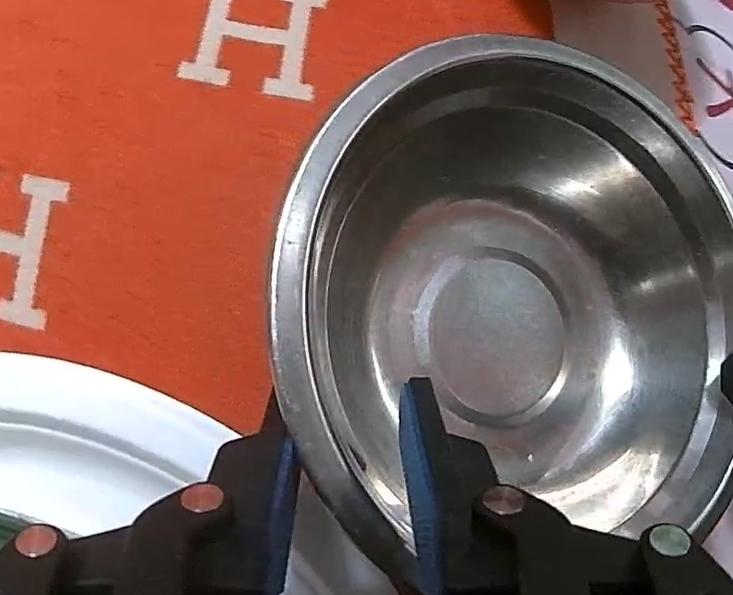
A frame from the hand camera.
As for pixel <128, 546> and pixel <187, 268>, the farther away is pixel <187, 268>.
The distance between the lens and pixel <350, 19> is seventeen centimetres.
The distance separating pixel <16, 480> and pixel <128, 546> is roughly eight centimetres.
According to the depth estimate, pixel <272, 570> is seven centimetres from the camera.
